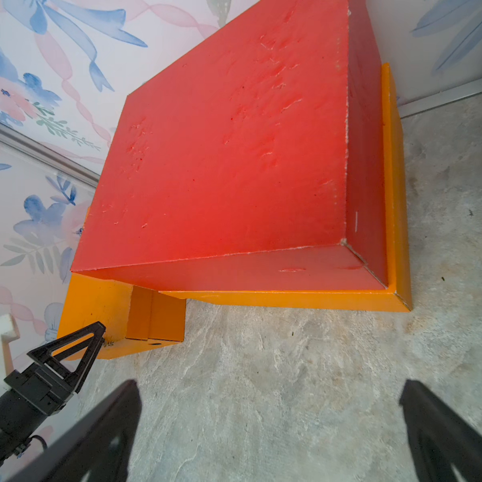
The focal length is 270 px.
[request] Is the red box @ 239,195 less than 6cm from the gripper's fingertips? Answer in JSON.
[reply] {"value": false}
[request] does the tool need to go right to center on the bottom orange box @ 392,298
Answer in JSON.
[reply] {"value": true}
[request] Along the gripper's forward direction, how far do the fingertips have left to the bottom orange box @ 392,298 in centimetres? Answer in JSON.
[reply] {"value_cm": 14}
